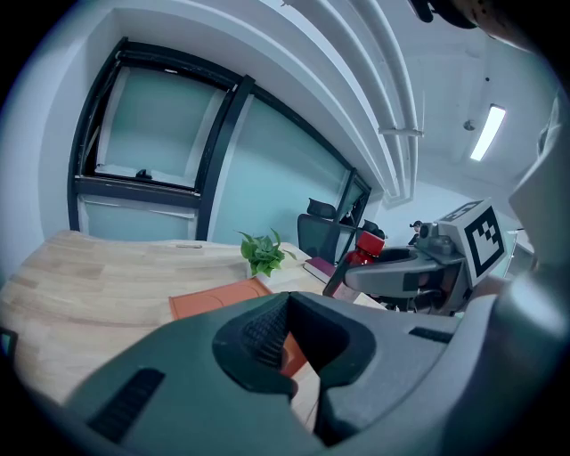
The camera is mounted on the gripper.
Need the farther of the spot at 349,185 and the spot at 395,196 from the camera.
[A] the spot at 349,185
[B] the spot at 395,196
[B]
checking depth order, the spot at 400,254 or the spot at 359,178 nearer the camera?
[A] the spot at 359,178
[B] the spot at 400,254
[B]
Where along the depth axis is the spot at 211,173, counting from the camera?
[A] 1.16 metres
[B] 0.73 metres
[B]
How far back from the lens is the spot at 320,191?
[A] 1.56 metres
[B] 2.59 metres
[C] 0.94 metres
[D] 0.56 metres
[A]
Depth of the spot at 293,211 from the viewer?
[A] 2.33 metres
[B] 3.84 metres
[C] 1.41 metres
[C]
